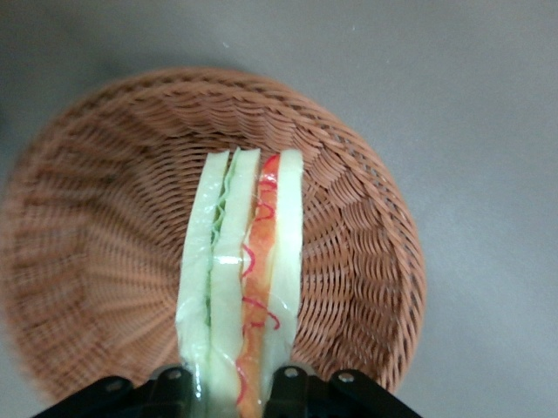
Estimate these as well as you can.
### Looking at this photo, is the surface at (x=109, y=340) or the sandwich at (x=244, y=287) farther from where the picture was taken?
The surface at (x=109, y=340)

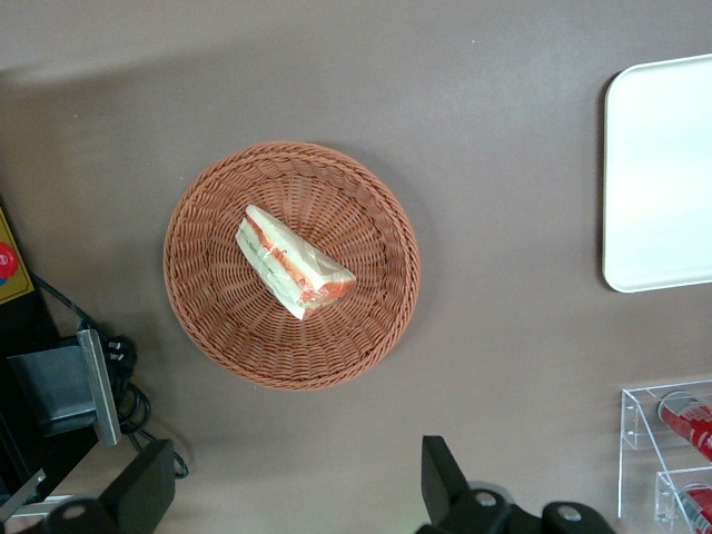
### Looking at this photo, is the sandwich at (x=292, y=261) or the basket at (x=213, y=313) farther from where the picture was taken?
The basket

